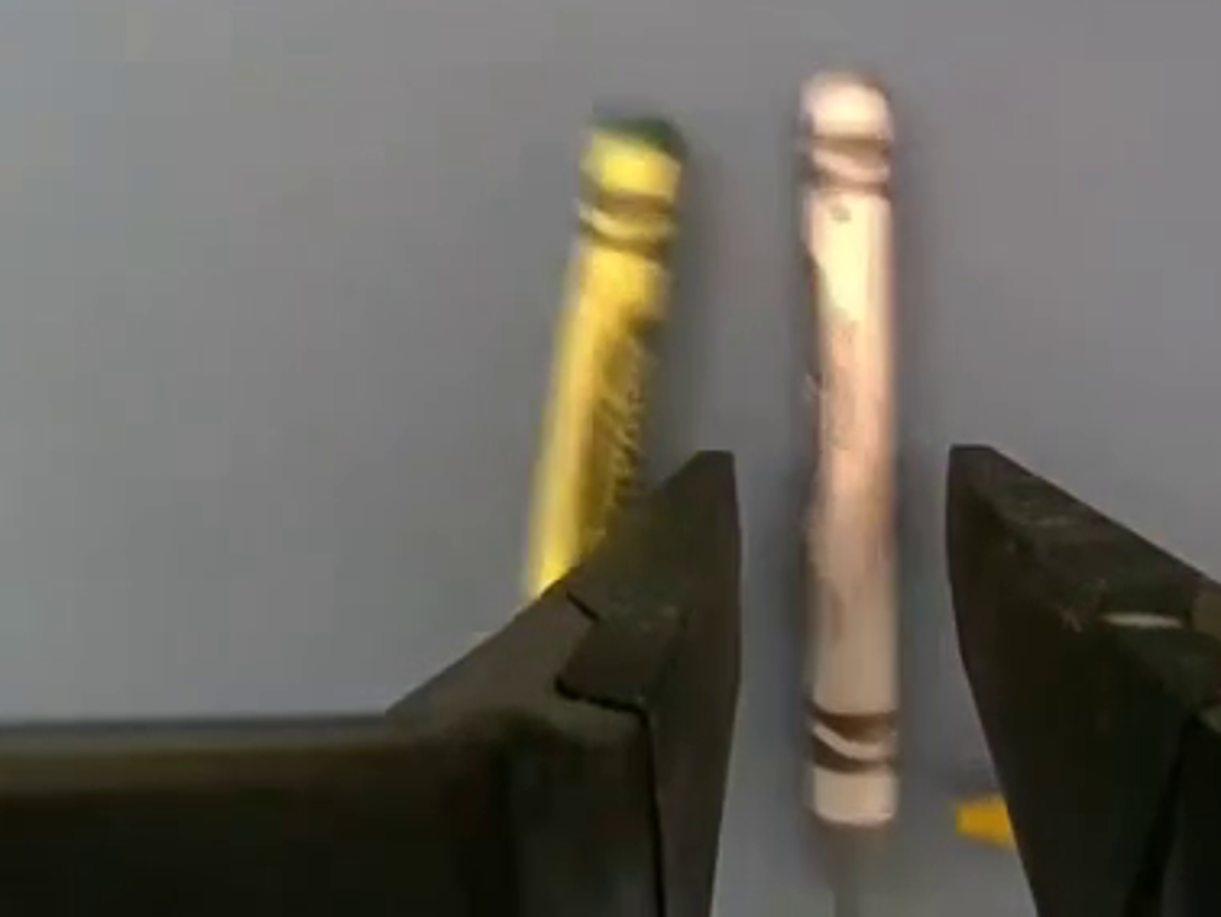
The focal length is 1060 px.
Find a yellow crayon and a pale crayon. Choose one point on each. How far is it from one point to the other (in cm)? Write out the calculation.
Yellow crayon: pixel (594, 367), depth: about 10.8 cm
Pale crayon: pixel (843, 403), depth: about 11.0 cm
Offset across the image: about 2.6 cm
Depth offset = 11.0 - 10.8 = 0.2 cm
Straight-line distance = sqrt(offset across the image^2 + depth offset^2) = sqrt(2.6^2 + 0.2^2) = 2.6 cm
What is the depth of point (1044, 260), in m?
0.12
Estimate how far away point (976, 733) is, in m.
0.12
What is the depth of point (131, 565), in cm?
11.2
